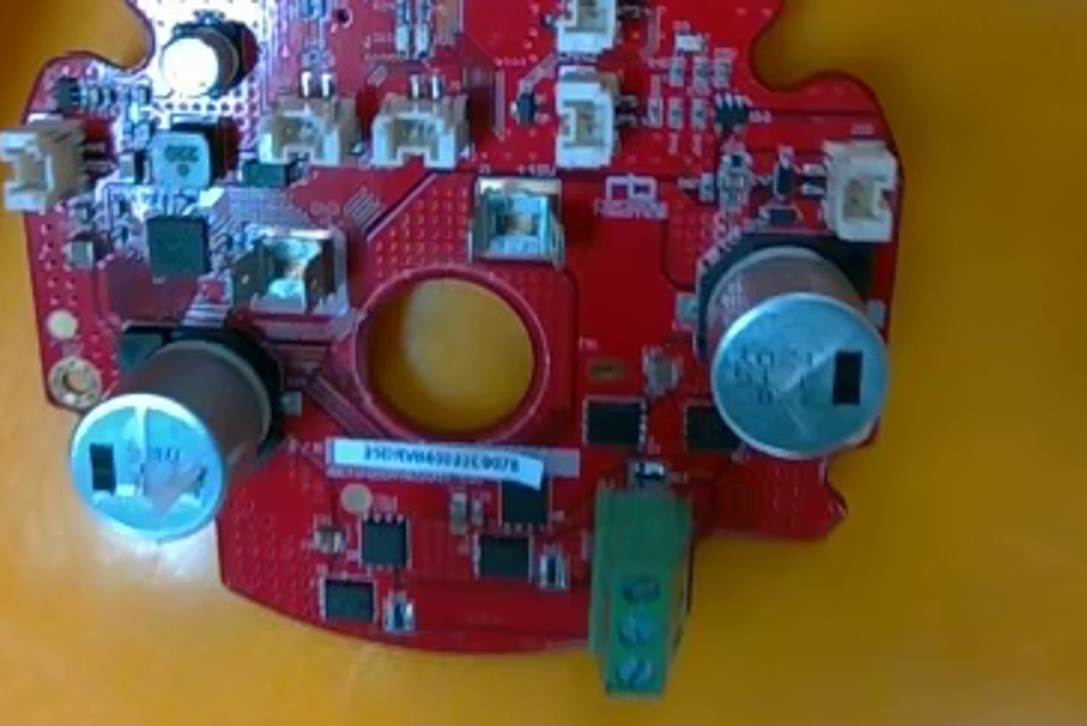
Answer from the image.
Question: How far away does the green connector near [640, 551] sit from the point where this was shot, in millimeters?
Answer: 120 millimeters.

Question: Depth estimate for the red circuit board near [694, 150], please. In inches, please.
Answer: 5 inches.

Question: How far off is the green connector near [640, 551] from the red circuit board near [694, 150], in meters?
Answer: 0.04 meters.

